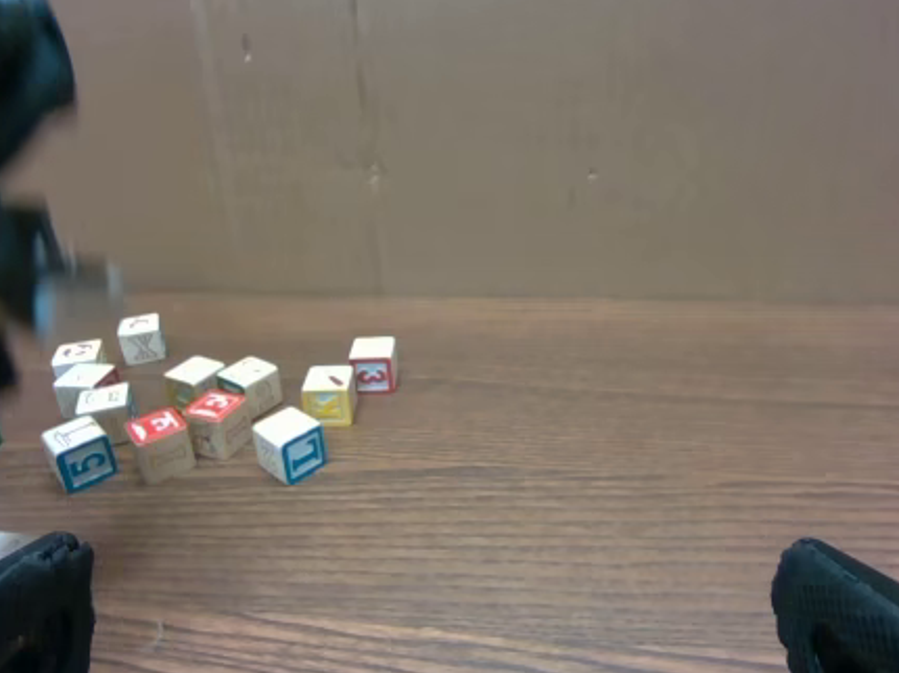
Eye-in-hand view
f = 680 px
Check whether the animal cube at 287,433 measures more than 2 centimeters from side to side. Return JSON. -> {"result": true}
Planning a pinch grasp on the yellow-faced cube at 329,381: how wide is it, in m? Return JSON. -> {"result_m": 0.035}
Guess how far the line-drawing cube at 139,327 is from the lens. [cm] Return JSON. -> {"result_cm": 54.1}
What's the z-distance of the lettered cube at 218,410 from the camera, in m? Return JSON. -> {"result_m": 0.421}
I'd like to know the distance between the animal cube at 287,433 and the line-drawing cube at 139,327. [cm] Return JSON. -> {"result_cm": 22.1}
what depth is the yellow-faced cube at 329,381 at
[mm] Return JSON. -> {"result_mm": 450}
